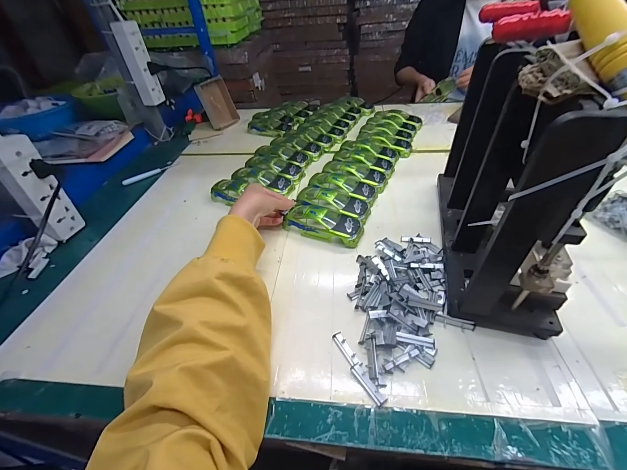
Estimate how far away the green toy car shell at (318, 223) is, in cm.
44.5
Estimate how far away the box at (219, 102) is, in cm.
78.9
